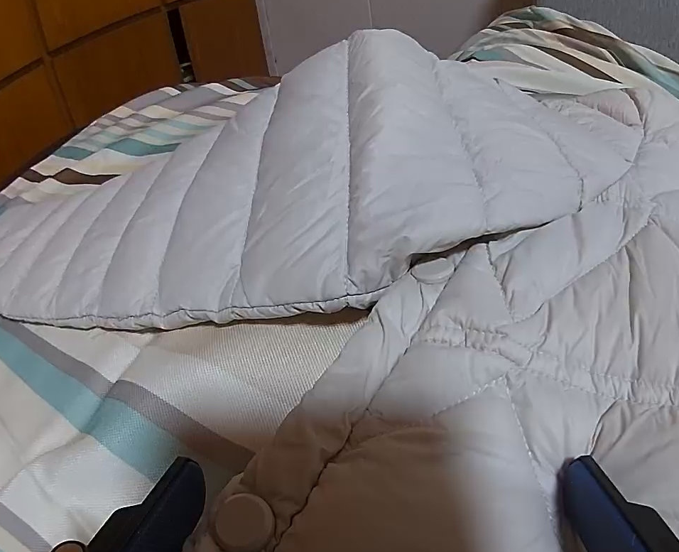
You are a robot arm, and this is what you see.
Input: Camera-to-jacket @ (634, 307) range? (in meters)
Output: 0.108
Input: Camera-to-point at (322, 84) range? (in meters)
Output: 0.195
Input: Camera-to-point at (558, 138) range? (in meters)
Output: 0.174
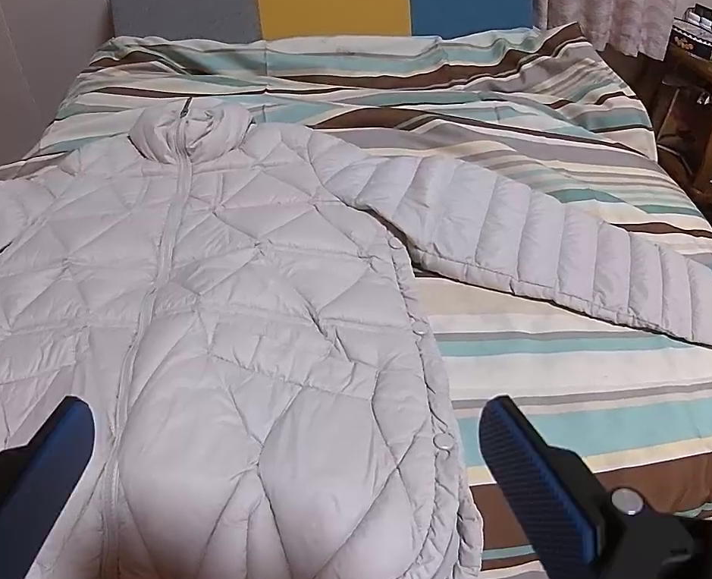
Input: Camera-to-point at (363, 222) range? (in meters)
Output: 0.487
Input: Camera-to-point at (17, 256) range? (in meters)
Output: 0.424
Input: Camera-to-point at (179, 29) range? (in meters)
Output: 0.961
